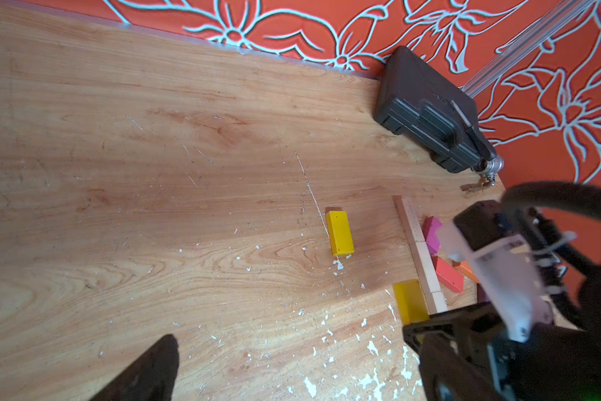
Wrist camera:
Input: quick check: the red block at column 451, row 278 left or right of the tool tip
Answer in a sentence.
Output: The red block at column 451, row 278 is positioned to the gripper's right.
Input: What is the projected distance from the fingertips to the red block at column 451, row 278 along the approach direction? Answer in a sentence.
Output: The gripper's remaining advance to be level with the red block at column 451, row 278 is 25.0 centimeters.
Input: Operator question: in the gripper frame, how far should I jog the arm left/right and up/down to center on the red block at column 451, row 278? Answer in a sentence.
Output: The alignment correction needed for the red block at column 451, row 278 in the end effector's frame is 25.5 centimeters right and 19.2 centimeters down.
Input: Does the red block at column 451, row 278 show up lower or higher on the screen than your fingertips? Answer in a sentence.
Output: In the photo, the red block at column 451, row 278 appears higher than the fingertips.
